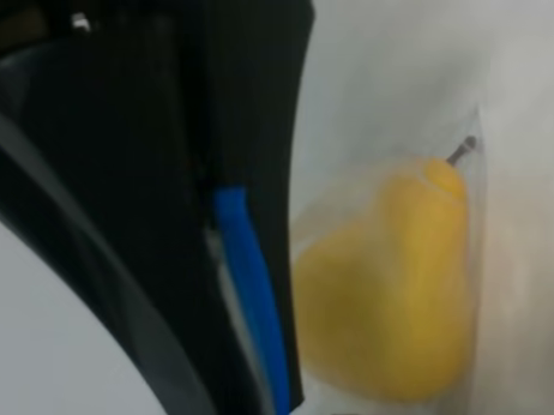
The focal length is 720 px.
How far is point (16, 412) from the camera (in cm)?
46.4
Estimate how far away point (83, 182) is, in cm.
9.1
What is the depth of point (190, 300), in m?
0.107
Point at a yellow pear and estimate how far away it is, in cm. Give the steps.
Position in the image: (381, 288)
Opposite edges: (377, 191), (387, 399)
Size in pixels = √((387 - 377)² + (399 - 191)²) = 208 px
Real size ≈ 6.8 cm
Distance from the camera = focal length · real size / size in pixels = 720 · 6.8 / 208 = 23.5 cm
